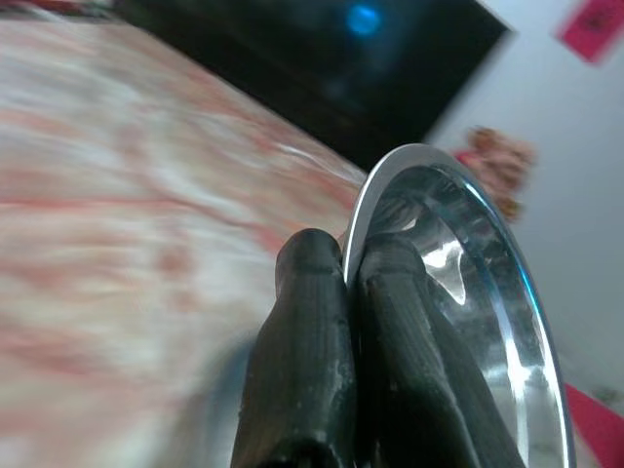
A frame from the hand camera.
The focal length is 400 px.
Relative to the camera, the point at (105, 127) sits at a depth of 41 cm.
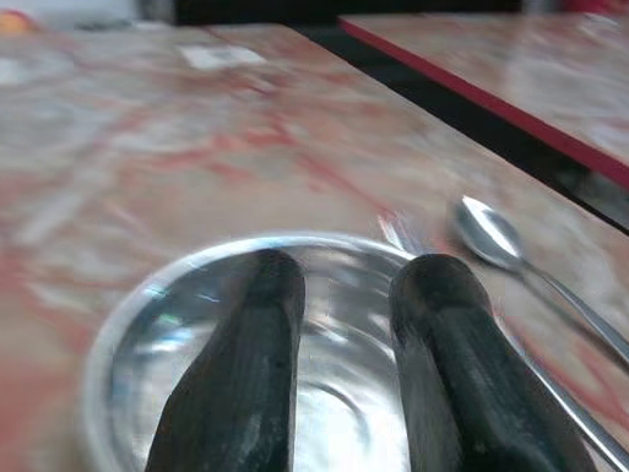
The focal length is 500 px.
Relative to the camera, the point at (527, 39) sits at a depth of 82 cm.
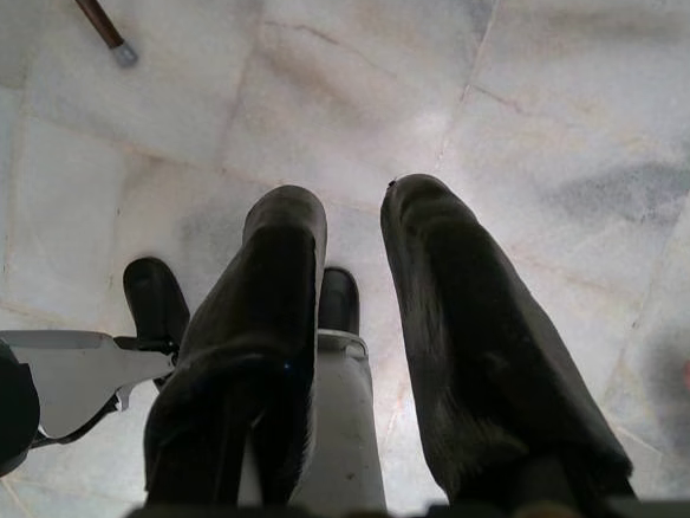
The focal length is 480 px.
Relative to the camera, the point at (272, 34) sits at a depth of 62 cm.
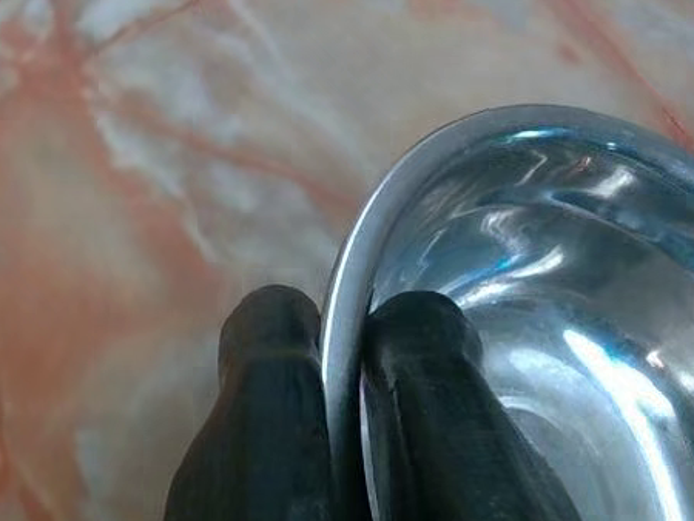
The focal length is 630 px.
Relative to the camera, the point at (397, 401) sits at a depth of 7 cm.
